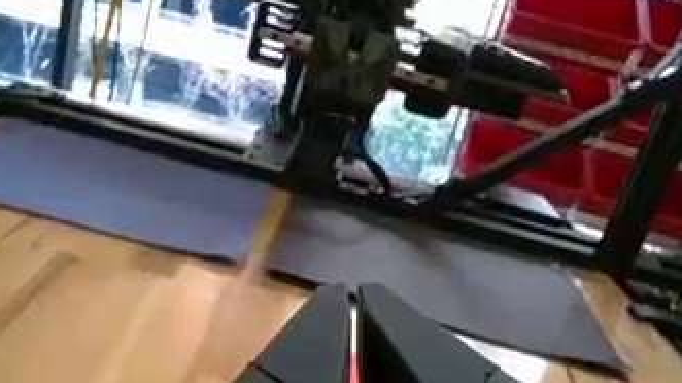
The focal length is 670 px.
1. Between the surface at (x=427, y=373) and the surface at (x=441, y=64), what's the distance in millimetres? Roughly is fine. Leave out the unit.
558
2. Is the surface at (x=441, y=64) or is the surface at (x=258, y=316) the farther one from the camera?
surface at (x=441, y=64)
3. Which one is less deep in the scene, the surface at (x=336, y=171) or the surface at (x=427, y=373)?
surface at (x=427, y=373)
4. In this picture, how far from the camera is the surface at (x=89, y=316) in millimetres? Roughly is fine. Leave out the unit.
407
